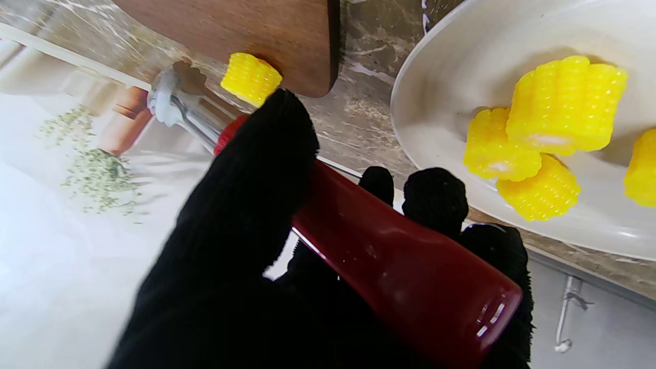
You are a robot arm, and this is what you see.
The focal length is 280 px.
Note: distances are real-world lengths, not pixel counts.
distance between the point at (525, 143) and the point at (106, 315) ... 66.2 centimetres
farther object (the point at (79, 72) | the point at (387, 67)) ... The point at (79, 72)
the point at (621, 277) depth (from camera) ... 36.0 centimetres
depth of the point at (106, 315) ... 49.4 centimetres
